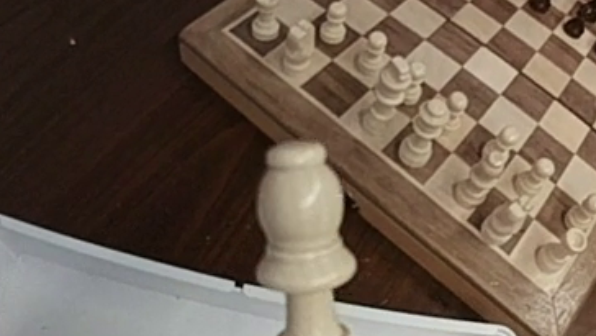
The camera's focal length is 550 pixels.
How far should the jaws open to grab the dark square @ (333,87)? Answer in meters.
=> 0.029
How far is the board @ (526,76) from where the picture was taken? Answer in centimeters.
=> 35.0
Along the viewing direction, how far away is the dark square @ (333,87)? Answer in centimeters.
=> 32.6
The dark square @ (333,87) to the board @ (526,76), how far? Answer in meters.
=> 0.133
